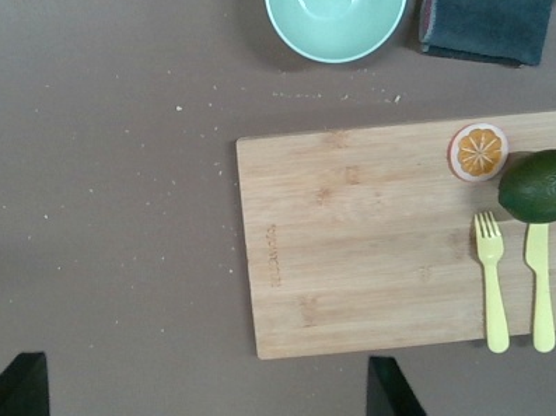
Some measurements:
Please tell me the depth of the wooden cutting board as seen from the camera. Roughly 54.0 centimetres.
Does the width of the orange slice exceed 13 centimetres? no
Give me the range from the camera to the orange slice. The camera is 52.4 centimetres from the orange slice.
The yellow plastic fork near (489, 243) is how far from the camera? I'd say 53.7 centimetres.
